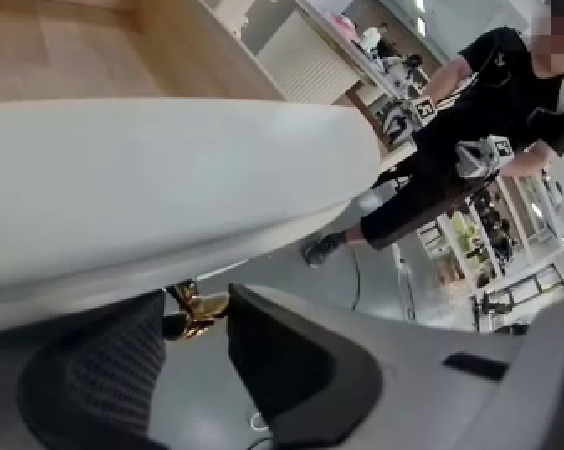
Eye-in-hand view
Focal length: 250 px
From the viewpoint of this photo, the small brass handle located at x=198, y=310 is 103 mm away.
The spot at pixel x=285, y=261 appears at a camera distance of 1276 mm.
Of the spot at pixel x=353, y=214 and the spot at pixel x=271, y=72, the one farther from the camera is the spot at pixel x=353, y=214.
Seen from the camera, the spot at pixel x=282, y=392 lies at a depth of 84 mm.
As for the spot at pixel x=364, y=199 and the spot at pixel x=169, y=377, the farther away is the spot at pixel x=364, y=199.
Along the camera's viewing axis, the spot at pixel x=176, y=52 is 185 mm out.
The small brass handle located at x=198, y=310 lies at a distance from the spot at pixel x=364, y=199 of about 2296 mm.
